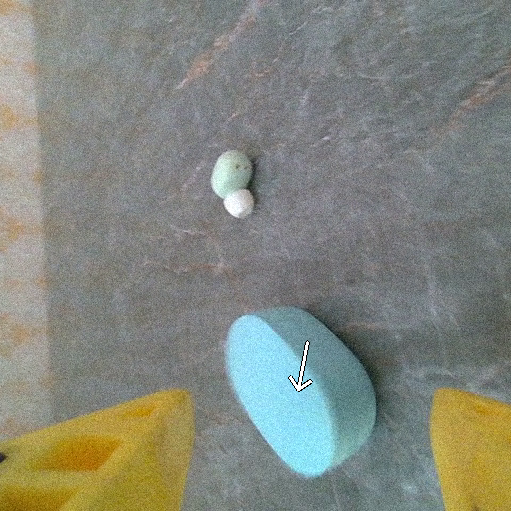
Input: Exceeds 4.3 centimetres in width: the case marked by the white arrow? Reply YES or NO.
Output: YES
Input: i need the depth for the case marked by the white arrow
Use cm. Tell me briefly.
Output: Maybe 13 centimetres.
